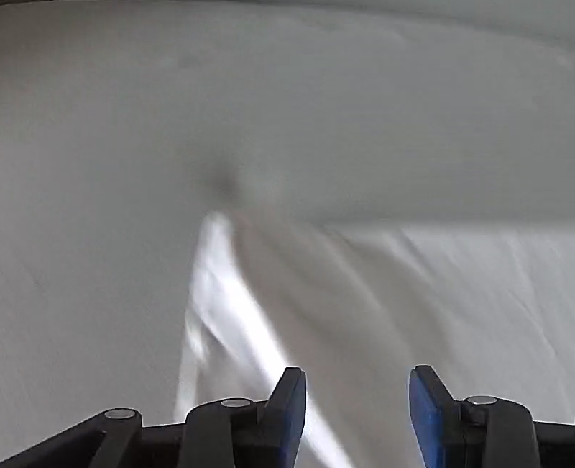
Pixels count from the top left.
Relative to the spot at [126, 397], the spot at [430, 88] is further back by 16cm.
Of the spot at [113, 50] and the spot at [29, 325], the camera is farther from the spot at [113, 50].
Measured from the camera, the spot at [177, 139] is 34cm away.
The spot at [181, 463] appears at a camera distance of 8cm.
